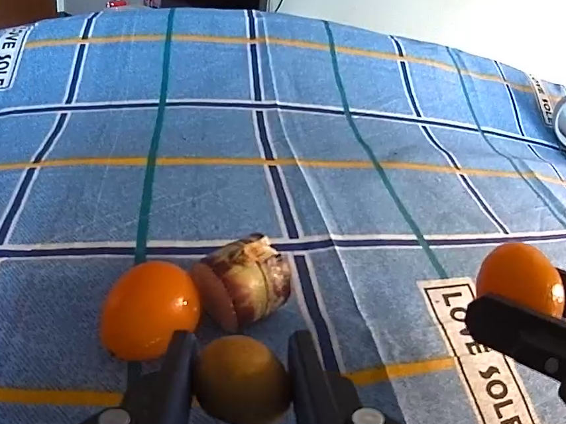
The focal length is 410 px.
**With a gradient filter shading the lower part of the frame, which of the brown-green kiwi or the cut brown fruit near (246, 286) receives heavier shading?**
the brown-green kiwi

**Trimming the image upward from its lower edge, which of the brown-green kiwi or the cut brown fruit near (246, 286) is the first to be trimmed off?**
the brown-green kiwi

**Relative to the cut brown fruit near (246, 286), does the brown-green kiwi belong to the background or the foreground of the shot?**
the foreground

